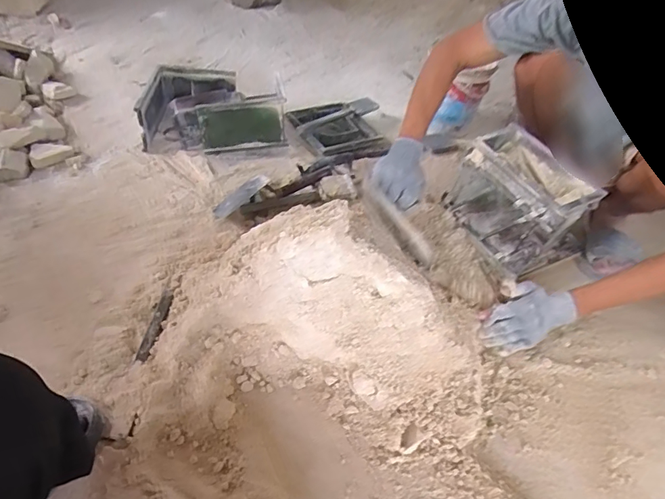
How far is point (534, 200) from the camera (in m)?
0.836
